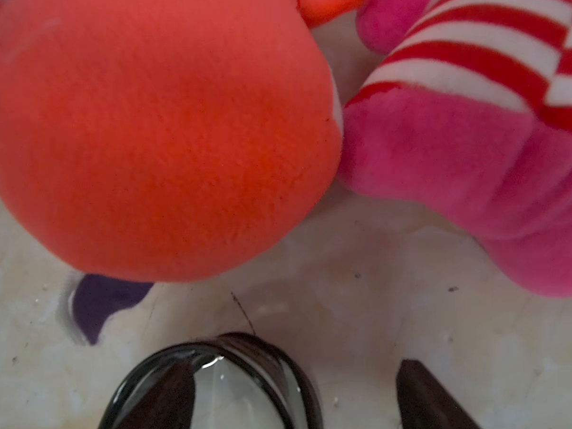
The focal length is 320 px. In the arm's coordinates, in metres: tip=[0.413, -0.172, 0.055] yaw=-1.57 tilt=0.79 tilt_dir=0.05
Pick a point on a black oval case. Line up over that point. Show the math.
Black oval case: pixel (253, 409)
Where the gripper would land: (299, 358)
Gap right in the picture ≈ -0.020 m
Gap up in the picture ≈ -0.019 m
Picture right, in the arm's axes = (cos(yaw), sin(yaw)) = (cos(-1.57), sin(-1.57)) = (0.001, -1.000)
Picture up, in the arm's axes = (-sin(yaw), cos(yaw)) = (1.000, 0.001)
Move = gap right × picture right + gap up × picture up = -0.020 × (0.001, -1.000) + (-0.019) × (1.000, 0.001) = (-0.019, 0.020) m
Target = tip + move = (0.413, -0.172) + (-0.019, 0.020) = (0.394, -0.152) m
Distance to move = √((-0.019)² + 0.020²) = 0.028 m
Lined up before the move (within 0.02 m)? 0.028 ≥ 0.02, so no
